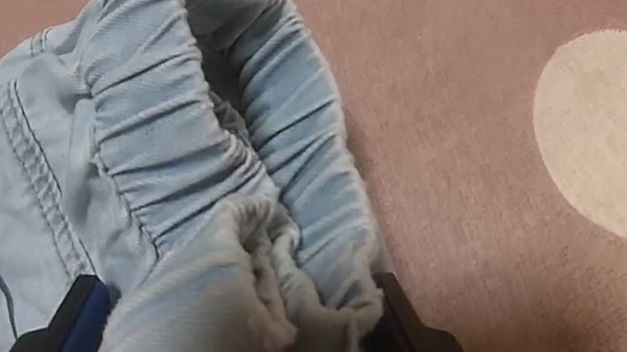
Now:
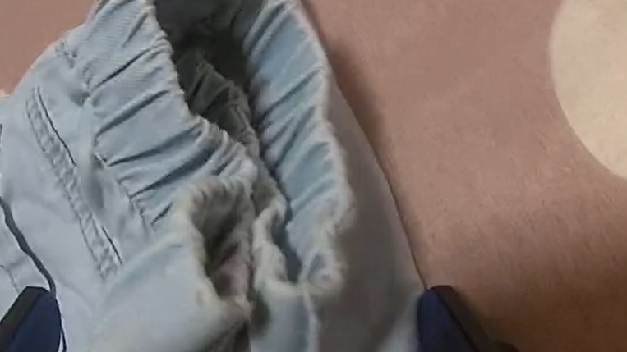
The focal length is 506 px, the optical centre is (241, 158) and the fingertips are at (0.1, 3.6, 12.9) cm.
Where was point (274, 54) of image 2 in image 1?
[279, 81]
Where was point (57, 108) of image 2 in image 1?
[36, 108]
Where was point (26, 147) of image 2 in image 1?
out of view
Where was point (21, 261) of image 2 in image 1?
out of view
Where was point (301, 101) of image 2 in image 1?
[316, 130]
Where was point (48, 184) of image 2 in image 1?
[16, 189]
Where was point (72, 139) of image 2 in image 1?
[56, 142]
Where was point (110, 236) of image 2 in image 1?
[89, 251]
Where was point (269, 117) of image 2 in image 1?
[272, 144]
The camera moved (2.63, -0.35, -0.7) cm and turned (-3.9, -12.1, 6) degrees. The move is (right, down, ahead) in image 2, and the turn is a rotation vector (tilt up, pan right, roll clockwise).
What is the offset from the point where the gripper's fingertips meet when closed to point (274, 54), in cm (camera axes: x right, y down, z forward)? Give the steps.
In image 1: (279, 81)
Lens distortion: small
Without the rotation = (279, 81) rotated by (3.9, 12.1, -6) degrees = (380, 32)
Disparity in x = 380 - 274 = 106 px
Pixels from centre = 380 - 241 = 139 px
Depth = (focal length * move right - pixels from centre * move ahead) / disparity = (506 * 2.63 - 139 * (-0.7)) / 106 = (1330.78 - (-97.3)) / 106 = 1428.08 / 106 = 13.5 cm
Right of the camera = (x - centre x) * depth / focal length = (274 - 241) * 13.5 / 506 = 0.9 cm
Down from the camera = (y - centre y) * depth / focal length = (54 - 158) * 13.5 / 506 = -2.8 cm
Offset = (right, down, depth) - fingertips = (0.9, -2.8, 13.5) - (0.1, 3.6, 12.9) = (0.8, -6.4, 0.6) cm
Between the fingers? no
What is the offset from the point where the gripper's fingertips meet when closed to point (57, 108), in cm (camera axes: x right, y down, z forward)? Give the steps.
In image 1: (36, 108)
Lens distortion: noticeable, but triangulation still works here
Without the rotation = (36, 108) rotated by (3.9, 12.1, -6) degrees = (145, 92)
Disparity in x = 145 - 57 = 88 px
Pixels from centre = 145 - 241 = -96 px
Depth = (focal length * move right - pixels from centre * move ahead) / disparity = (506 * 2.63 - (-96) * (-0.7)) / 88 = (1330.78 - 67.2) / 88 = 1263.58 / 88 = 14.4 cm
Right of the camera ~ -5.5 cm
Down from the camera ~ -1.5 cm
Offset = (right, down, depth) - fingertips = (-5.5, -1.5, 14.4) - (0.1, 3.6, 12.9) = (-5.6, -5.1, 1.5) cm
Between the fingers? no
